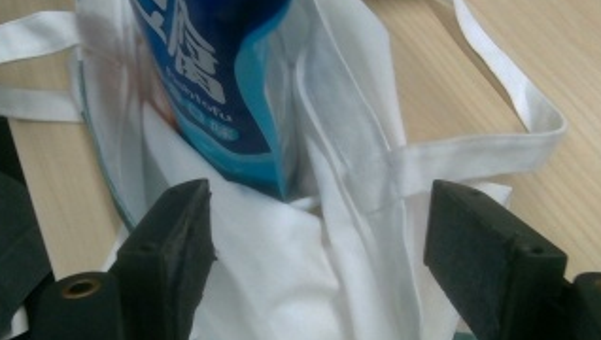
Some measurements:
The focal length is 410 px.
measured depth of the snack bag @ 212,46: 14.1 centimetres.
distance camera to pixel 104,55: 23.3 centimetres.
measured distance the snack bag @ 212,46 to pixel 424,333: 17.2 centimetres.
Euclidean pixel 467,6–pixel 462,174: 19.5 centimetres.
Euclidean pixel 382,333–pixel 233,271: 8.6 centimetres.
